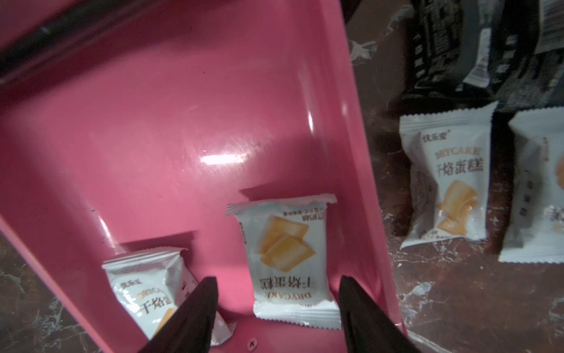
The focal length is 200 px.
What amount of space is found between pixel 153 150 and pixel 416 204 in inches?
6.64

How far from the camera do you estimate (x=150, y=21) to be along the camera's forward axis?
88 mm

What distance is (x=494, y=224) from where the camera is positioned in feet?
0.444

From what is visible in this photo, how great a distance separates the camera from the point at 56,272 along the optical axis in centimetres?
10.9

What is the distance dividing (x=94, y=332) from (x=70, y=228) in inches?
2.36

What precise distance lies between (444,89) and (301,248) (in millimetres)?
123

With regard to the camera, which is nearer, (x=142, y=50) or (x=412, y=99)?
(x=142, y=50)

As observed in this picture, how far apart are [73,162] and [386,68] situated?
0.213 metres

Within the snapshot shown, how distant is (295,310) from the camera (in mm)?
122

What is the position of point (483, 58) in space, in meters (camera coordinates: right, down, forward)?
(0.112, -0.058, 0.107)

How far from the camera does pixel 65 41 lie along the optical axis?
8.3 cm

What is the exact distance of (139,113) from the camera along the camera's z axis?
0.341 ft

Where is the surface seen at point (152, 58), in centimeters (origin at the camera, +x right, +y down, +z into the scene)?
(-5.9, -5.1, 9.4)

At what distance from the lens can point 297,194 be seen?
109 mm

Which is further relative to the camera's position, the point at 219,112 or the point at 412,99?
the point at 412,99

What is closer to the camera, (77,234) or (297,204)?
(297,204)

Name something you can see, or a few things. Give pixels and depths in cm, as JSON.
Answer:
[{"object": "pink drawer", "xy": [183, 121], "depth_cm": 10.3}]

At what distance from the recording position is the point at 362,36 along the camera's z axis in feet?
0.489
